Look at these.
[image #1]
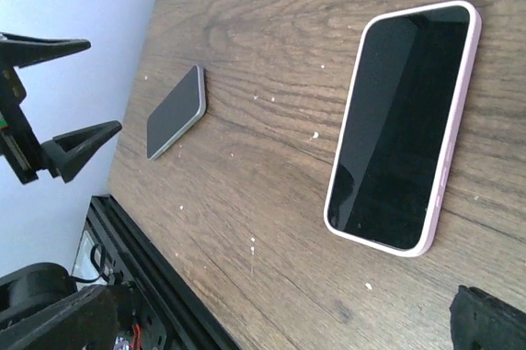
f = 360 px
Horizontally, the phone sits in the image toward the right.
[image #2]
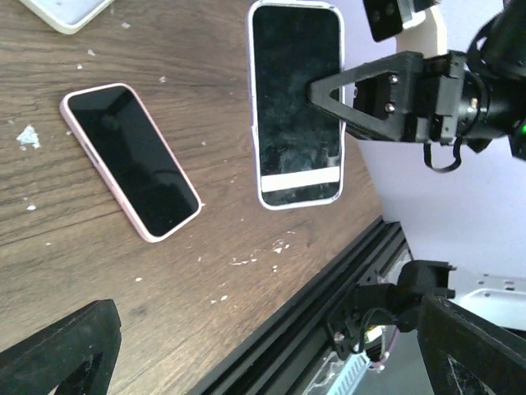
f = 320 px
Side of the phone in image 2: left.
